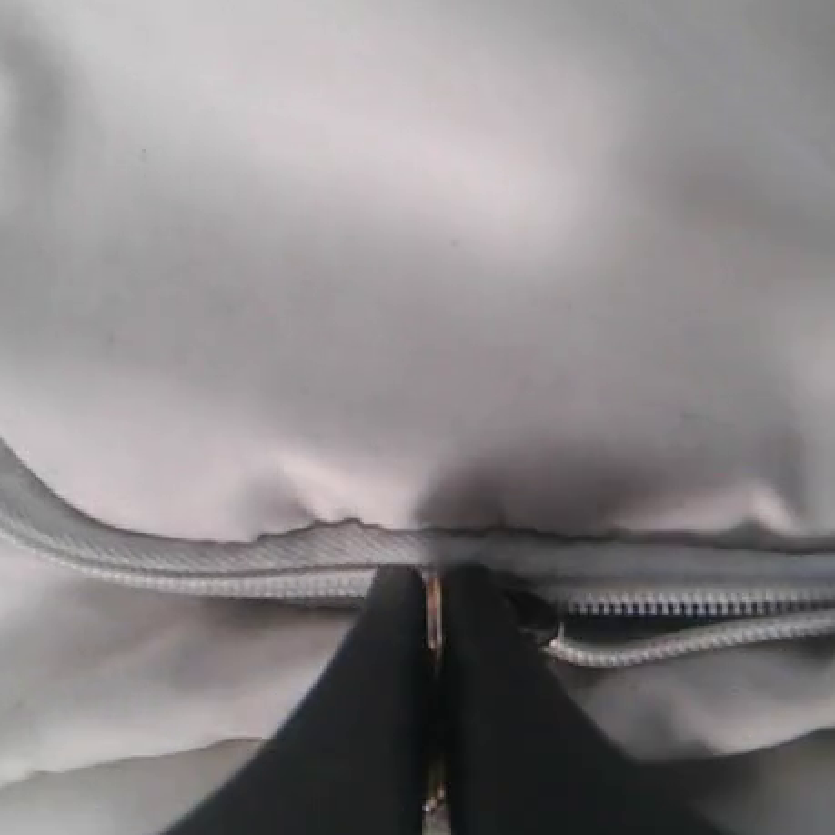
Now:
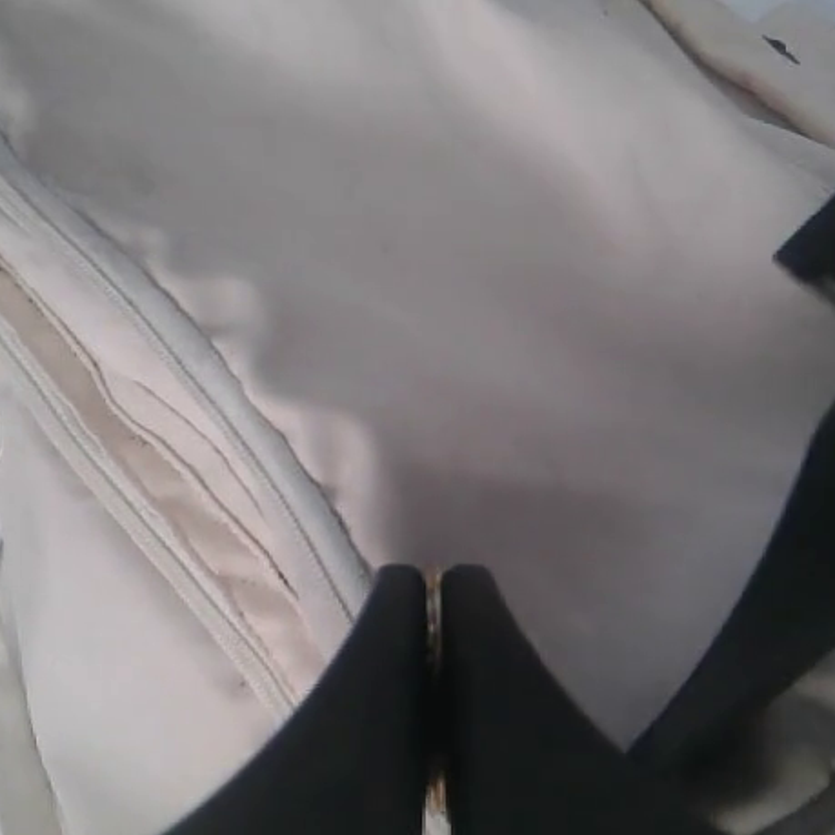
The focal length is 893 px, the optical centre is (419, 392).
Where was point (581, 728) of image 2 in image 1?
on the gripper
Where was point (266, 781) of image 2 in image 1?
on the gripper
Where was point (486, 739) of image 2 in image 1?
on the gripper
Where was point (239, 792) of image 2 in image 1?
on the gripper
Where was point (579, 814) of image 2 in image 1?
on the gripper
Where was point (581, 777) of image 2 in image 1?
on the gripper
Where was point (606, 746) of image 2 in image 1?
on the gripper
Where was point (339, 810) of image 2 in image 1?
on the gripper
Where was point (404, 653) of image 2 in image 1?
on the gripper
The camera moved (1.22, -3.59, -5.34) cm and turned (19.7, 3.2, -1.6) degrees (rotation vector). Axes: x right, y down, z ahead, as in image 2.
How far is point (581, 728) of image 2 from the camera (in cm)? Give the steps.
Same point in image 1: it moves with the camera, so can't triangulate
Estimated depth ~ 7.9 cm
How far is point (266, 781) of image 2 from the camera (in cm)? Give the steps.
Same point in image 1: it moves with the camera, so can't triangulate
Estimated depth ~ 7.0 cm
